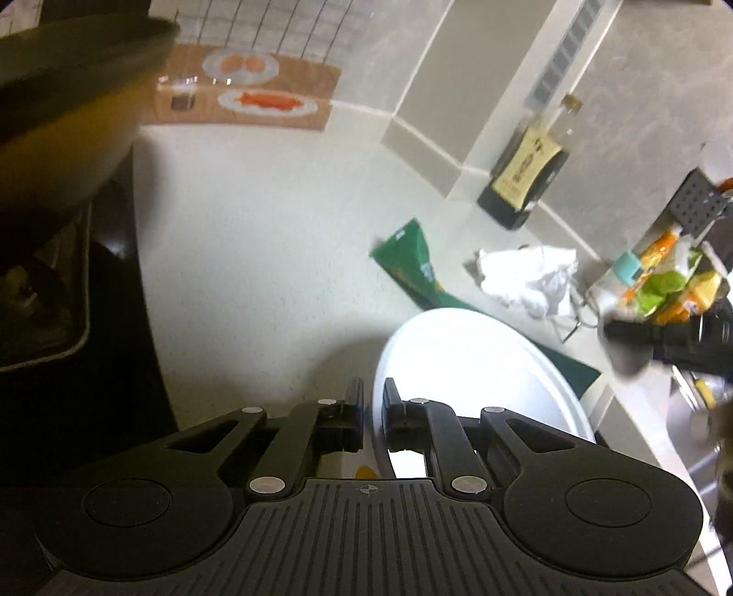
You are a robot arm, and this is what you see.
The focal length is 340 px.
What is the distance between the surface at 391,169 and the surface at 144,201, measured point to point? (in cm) ~38.1 cm
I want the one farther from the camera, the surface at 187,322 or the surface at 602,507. The surface at 187,322
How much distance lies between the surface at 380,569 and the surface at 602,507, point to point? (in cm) ~4.3 cm
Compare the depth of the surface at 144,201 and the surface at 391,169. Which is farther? The surface at 391,169
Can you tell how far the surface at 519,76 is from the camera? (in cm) ~40.3 cm
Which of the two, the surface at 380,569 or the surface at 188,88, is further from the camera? The surface at 188,88
